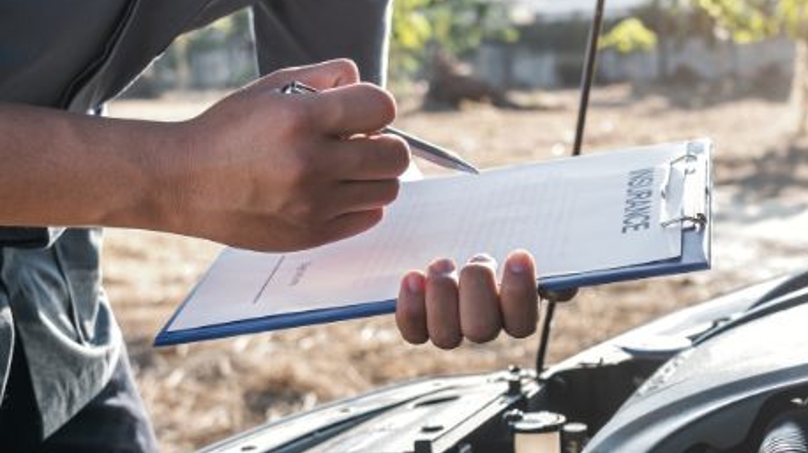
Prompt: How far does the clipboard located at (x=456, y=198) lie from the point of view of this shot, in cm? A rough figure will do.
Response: 120 centimetres.

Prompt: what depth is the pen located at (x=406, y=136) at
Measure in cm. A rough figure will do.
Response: 117 centimetres.

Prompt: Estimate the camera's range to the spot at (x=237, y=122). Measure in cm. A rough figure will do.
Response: 107 centimetres.

